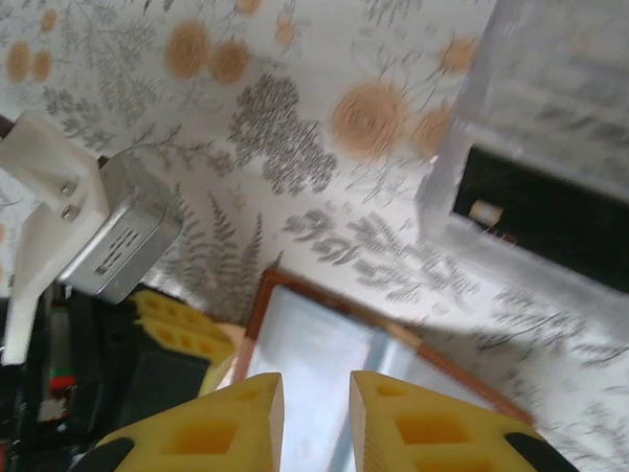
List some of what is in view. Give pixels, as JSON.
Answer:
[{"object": "black credit card", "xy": [560, 208]}, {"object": "clear plastic tray", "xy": [466, 140]}]

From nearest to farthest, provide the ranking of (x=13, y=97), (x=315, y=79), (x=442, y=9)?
(x=442, y=9)
(x=315, y=79)
(x=13, y=97)

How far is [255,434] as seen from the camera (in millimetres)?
64

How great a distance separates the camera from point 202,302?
270mm

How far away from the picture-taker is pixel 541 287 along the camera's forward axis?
18.0 centimetres

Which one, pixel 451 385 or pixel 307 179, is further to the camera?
pixel 307 179

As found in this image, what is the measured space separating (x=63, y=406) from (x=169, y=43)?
245 millimetres

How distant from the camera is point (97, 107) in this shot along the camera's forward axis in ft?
1.06

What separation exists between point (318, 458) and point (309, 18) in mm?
245

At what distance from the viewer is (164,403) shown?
18.2cm

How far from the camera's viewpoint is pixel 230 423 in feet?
0.23

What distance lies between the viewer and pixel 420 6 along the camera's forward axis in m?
0.20

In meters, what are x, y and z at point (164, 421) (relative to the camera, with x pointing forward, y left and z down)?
(0.068, 0.025, 0.031)

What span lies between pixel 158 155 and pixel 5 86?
0.23m

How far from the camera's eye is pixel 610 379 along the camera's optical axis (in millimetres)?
168

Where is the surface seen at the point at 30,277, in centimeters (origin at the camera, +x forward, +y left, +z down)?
(13.5, 9.5, 1.4)

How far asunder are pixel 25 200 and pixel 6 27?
171 millimetres

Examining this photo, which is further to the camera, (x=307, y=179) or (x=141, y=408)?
(x=307, y=179)
